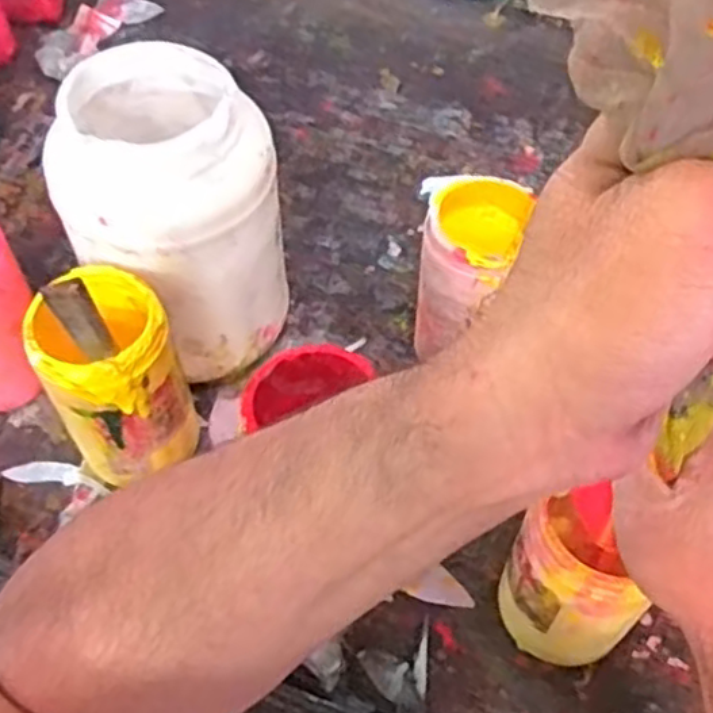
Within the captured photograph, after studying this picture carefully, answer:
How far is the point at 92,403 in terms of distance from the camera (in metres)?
0.559

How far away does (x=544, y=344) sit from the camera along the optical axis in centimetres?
21.8

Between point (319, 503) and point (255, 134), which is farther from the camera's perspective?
point (255, 134)

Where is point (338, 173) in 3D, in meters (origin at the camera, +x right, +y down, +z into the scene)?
(-0.017, -0.187, 0.876)

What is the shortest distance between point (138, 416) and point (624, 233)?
440mm

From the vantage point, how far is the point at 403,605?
2.021 ft

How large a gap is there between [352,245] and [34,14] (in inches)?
19.13

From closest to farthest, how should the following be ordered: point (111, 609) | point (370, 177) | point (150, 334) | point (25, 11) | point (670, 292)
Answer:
point (670, 292) → point (111, 609) → point (150, 334) → point (370, 177) → point (25, 11)

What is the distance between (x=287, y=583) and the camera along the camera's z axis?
270 millimetres

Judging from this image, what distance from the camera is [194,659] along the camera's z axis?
0.938 feet

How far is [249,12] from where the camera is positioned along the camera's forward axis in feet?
3.359

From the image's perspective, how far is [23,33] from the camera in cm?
97.9

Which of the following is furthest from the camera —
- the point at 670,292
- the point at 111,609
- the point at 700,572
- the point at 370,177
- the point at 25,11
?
the point at 25,11

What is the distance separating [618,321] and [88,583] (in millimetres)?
200

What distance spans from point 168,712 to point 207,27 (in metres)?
0.878

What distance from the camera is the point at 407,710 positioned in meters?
0.586

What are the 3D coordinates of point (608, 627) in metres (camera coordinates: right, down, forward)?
(0.155, 0.167, 0.504)

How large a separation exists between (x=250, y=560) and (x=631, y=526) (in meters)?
0.201

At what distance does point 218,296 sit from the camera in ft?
2.087

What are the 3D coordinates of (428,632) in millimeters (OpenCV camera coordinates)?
(53, 202, 602)

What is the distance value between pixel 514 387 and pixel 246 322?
1.563 ft

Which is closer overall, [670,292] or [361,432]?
[670,292]

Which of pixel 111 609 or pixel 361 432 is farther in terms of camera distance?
pixel 111 609
